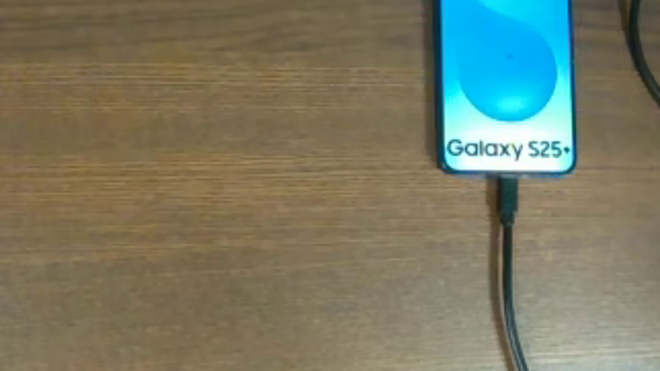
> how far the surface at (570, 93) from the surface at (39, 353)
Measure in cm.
Estimated: 29.7 cm.
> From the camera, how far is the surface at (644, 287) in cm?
About 37.0 cm.
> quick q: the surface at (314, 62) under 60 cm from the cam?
Yes.
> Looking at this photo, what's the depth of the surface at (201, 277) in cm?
Estimated at 31.7 cm.
